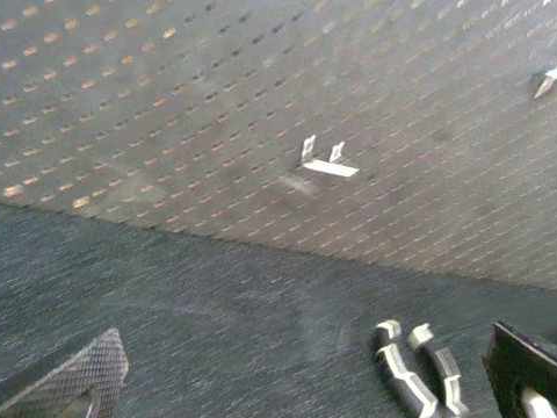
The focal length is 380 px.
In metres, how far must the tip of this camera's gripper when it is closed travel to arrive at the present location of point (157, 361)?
0.184

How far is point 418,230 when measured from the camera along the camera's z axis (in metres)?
0.405

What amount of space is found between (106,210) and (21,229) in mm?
64

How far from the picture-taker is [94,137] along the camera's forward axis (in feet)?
1.030

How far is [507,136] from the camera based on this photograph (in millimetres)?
366

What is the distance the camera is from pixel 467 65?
32.7 cm

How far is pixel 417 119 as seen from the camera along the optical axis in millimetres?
344

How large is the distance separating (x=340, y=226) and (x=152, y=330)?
20.7 cm

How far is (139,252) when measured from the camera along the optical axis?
327 millimetres

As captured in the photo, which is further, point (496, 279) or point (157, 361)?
point (496, 279)

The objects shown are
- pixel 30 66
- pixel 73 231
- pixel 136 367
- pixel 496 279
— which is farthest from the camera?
pixel 496 279

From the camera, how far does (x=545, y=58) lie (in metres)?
0.334

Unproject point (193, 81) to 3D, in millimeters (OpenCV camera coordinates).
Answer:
(-68, -101, 303)

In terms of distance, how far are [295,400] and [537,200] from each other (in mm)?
352

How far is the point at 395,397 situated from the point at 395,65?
0.877 feet

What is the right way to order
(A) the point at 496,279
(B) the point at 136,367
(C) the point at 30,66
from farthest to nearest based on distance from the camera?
(A) the point at 496,279 → (C) the point at 30,66 → (B) the point at 136,367

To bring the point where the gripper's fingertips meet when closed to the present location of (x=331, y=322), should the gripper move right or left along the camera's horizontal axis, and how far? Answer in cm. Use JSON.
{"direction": "right", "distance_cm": 4.1}

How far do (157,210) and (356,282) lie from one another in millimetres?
206

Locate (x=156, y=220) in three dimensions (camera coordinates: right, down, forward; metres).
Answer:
(-0.114, 0.010, 0.356)

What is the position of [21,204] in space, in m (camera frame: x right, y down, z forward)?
(-0.221, -0.003, 0.332)

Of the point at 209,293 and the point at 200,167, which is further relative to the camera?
the point at 200,167

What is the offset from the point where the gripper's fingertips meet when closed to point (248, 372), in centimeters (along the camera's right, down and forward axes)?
(-2.5, 7.6, 16.4)

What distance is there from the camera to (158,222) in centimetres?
35.7

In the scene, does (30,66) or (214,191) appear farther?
(214,191)

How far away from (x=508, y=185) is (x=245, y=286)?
0.301 metres

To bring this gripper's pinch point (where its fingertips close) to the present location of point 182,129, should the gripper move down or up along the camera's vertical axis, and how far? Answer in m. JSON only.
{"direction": "up", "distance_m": 0.103}

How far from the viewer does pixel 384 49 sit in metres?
0.311
